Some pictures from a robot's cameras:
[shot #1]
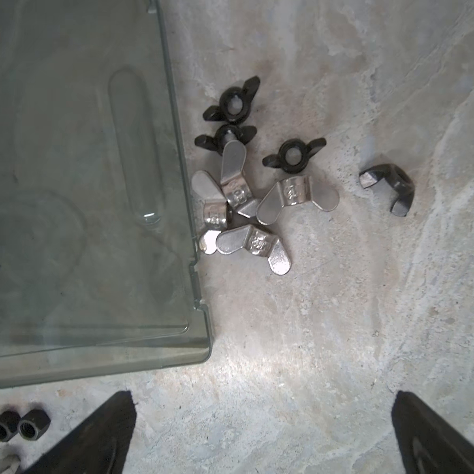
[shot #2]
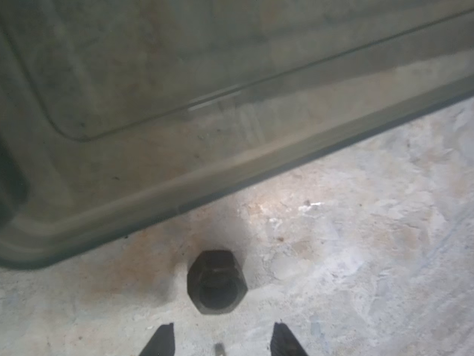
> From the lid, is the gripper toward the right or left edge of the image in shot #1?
right
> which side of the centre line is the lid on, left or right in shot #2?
left
